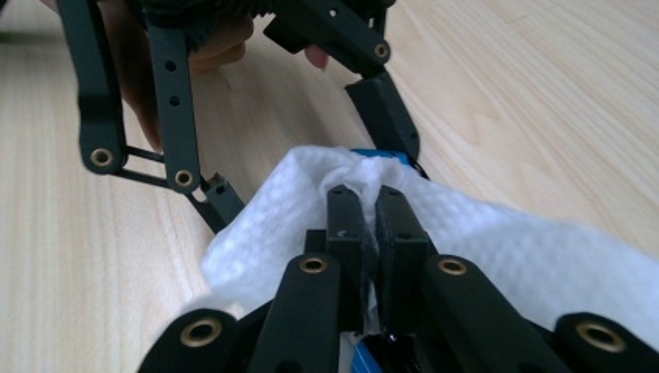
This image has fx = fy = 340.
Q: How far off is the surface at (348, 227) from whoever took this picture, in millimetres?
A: 73 millimetres
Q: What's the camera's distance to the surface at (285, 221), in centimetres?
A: 9.2 centimetres
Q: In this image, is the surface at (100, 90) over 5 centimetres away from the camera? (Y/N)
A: Y
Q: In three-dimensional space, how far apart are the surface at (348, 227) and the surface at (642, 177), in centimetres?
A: 17.4 centimetres
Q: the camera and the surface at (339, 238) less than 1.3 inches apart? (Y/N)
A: N
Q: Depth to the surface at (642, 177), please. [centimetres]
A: 16.3 centimetres
